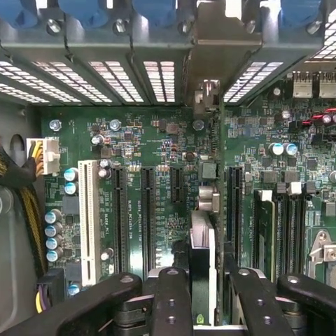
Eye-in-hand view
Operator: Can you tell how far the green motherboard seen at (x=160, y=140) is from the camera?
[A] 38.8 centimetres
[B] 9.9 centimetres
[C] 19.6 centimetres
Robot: [C]
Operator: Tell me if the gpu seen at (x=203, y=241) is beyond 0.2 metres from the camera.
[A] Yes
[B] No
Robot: [B]
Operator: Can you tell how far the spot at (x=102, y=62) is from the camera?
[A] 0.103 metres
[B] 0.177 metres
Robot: [A]
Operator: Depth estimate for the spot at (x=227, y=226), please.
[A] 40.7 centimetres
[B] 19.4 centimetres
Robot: [B]
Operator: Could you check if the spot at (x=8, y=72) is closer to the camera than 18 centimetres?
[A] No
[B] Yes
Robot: [B]
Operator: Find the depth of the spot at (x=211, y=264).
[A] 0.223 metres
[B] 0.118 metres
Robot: [B]
